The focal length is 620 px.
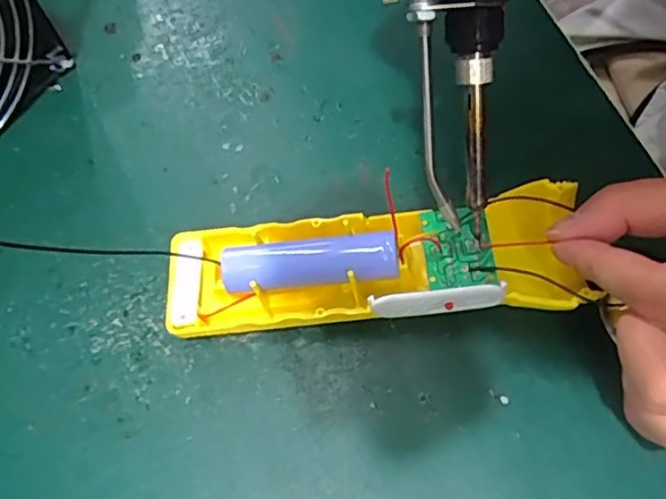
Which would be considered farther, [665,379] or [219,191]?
[219,191]

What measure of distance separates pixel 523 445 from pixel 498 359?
0.034 meters

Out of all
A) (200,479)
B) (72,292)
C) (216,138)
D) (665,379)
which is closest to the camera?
(665,379)

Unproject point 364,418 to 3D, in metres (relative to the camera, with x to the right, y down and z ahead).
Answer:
(0.012, 0.065, 0.234)

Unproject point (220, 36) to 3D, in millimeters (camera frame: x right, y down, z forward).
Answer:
(-56, -108, 321)

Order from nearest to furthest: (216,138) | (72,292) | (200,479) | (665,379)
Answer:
(665,379), (200,479), (72,292), (216,138)

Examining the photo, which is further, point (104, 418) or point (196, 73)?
point (196, 73)

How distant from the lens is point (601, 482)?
0.217 meters

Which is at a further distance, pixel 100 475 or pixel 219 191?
pixel 219 191

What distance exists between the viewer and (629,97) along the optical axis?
1.213 feet

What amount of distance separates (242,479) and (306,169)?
13.6 cm

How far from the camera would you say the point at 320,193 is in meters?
0.279

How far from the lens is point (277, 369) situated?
245 mm

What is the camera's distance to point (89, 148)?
29.5 cm

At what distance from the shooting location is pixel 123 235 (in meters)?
0.276

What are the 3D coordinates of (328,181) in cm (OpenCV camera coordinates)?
(-0.2, -3.1, 28.1)

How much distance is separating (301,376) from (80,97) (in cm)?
17.9

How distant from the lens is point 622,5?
39.3 centimetres

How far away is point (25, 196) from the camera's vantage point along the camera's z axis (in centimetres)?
28.7

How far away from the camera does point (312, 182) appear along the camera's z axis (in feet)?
0.927

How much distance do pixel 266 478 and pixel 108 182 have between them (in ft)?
0.493

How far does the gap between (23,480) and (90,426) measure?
2.8 centimetres
